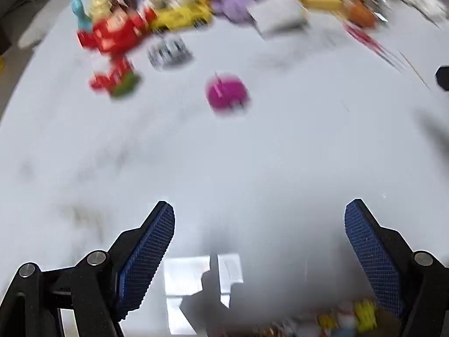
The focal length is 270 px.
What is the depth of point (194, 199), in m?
0.179
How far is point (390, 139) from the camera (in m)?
0.207
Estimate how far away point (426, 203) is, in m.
0.174
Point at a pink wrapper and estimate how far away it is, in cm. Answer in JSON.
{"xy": [227, 92], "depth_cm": 21.6}
